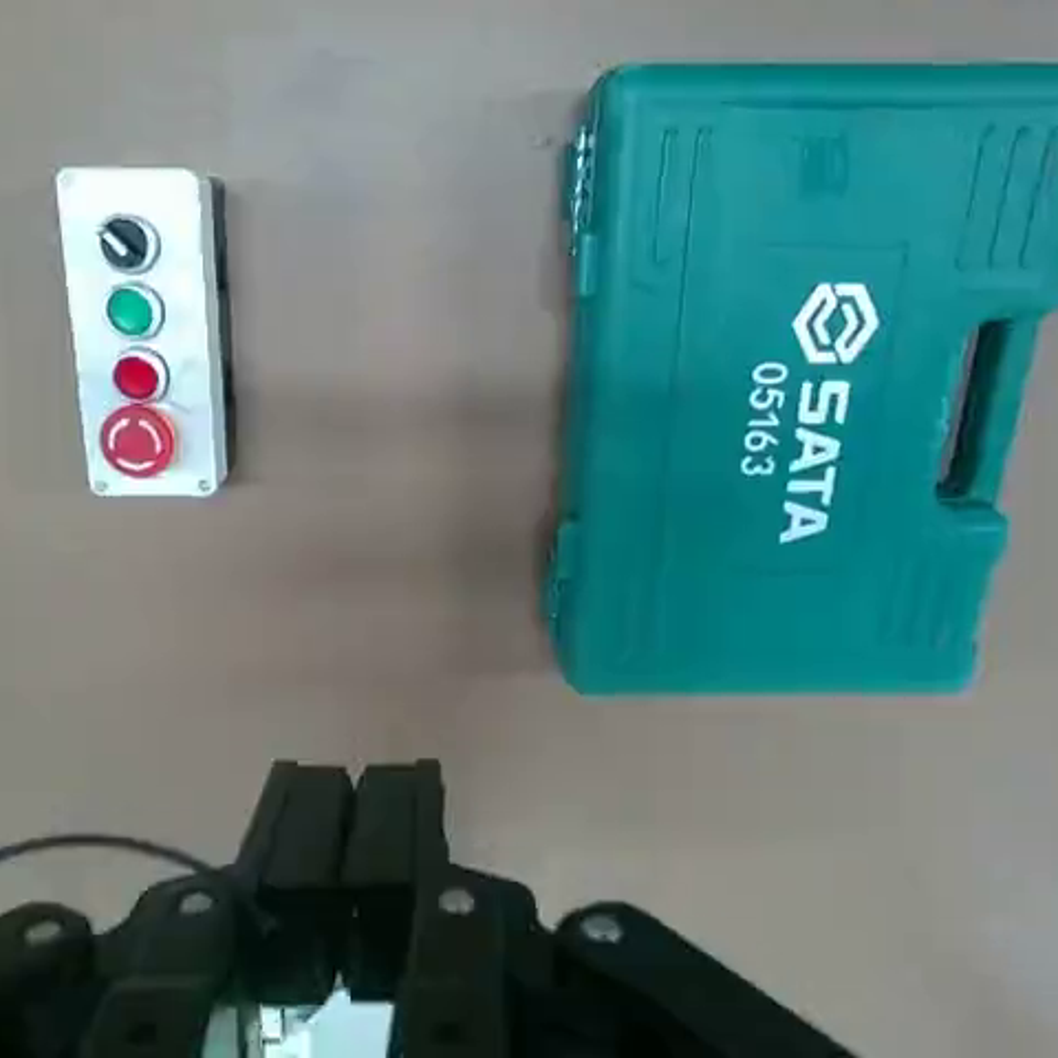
<question>i wonder if the red emergency stop button at (x=135, y=439) is wider than 1 inch
A. Yes
B. No</question>
<answer>A</answer>
<question>What's the distance to the small red button at (x=142, y=375) from the camera position?
A. 8.3 inches
B. 12.0 inches
C. 5.7 inches
D. 17.3 inches</question>
<answer>D</answer>
<question>How far would I have to move to get from the small red button at (x=142, y=375) to the red emergency stop button at (x=135, y=439) in a straight line?
A. 2.2 inches
B. 1.3 inches
C. 3.8 inches</question>
<answer>B</answer>
